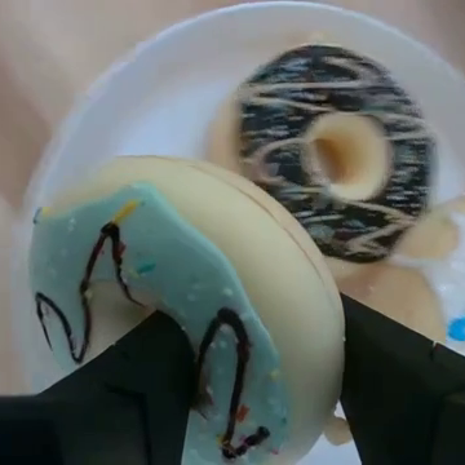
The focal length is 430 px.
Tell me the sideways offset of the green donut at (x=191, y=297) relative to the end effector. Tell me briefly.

1.6 cm left, approximately.

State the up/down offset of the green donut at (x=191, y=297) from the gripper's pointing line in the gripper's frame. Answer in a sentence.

Nudge it 1.7 cm up.

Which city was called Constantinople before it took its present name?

Istanbul

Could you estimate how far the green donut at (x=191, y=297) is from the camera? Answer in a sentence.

I'd estimate 7.9 cm.

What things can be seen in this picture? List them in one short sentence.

There are donuts, a white plate or dish, and the black jaws of a gripper.

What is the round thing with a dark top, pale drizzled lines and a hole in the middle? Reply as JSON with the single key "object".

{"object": "donut"}

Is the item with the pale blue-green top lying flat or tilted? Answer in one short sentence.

It is tilted up on its side between the black gripper jaws.

